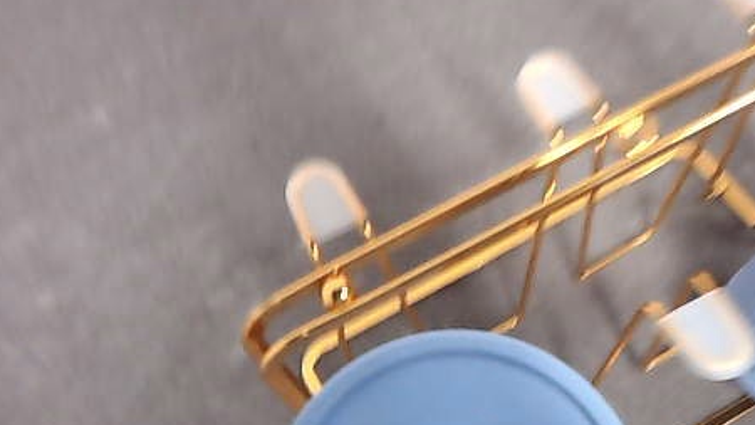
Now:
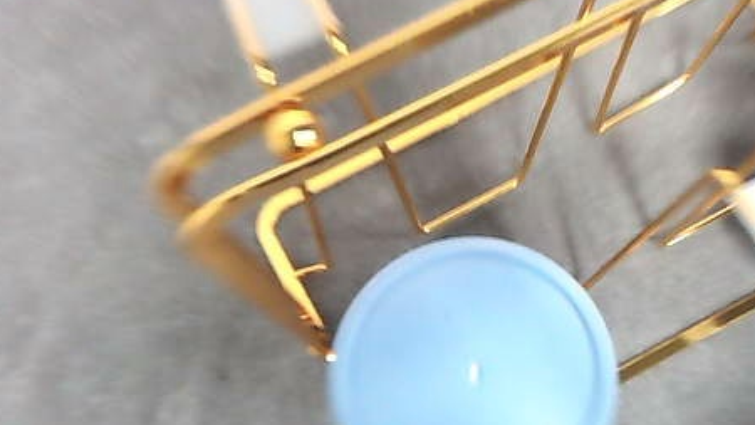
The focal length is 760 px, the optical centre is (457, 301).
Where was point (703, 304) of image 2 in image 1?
[686, 417]
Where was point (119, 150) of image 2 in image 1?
[191, 310]
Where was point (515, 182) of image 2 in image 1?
[516, 320]
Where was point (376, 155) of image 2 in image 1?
[397, 304]
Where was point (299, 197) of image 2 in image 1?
[336, 338]
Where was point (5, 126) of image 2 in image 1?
[100, 296]
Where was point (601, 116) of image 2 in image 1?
[581, 266]
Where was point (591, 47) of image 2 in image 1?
[572, 212]
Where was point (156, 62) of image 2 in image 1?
[223, 241]
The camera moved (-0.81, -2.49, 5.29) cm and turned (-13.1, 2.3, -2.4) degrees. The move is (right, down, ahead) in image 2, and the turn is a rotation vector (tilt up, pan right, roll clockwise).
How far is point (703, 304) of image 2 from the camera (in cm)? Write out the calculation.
Match in image 1: (686, 417)
Lens distortion: small
Without the rotation = (686, 417) rotated by (13.1, -2.3, 2.4) degrees = (650, 251)
Parallax in x = 650 - 703 = -53 px
Pixels from centre = 650 - 457 = 193 px
Depth = (focal length × move right - pixels from centre × move ahead) / parallax = (760 × (-0.81) - 193 × 5.29) / (-53) = (-615.6 - 1020.97) / (-53) = -1636.57 / (-53) = 30.9 cm
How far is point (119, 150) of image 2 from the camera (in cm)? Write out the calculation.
Match in image 1: (191, 310)
Lens distortion: small
Without the rotation = (191, 310) rotated by (13.1, -2.3, 2.4) degrees = (152, 120)
Parallax in x = 152 - 119 = 33 px
Pixels from centre = 152 - 457 = -305 px
Depth = (focal length × move right - pixels from centre × move ahead) / parallax = (760 × (-0.81) - (-305) × 5.29) / 33 = (-615.6 - (-1613.45)) / 33 = 997.85 / 33 = 30.2 cm
